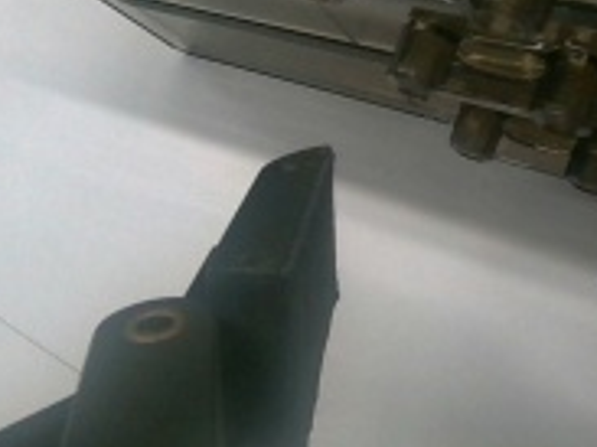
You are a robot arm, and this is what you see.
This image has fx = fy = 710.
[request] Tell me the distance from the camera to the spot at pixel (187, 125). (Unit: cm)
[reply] 20.5 cm
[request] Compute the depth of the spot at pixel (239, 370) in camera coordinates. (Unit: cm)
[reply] 7.4 cm
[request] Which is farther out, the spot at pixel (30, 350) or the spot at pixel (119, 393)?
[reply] the spot at pixel (30, 350)
